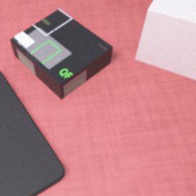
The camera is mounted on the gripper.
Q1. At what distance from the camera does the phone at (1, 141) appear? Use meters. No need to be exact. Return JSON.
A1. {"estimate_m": 0.26}

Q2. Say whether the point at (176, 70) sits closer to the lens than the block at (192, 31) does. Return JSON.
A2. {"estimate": false}

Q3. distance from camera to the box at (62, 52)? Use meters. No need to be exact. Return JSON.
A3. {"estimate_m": 0.31}

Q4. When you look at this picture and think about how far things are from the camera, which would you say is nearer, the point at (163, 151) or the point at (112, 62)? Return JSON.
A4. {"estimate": "point at (163, 151)"}

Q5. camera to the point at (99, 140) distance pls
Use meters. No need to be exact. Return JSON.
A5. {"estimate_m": 0.28}

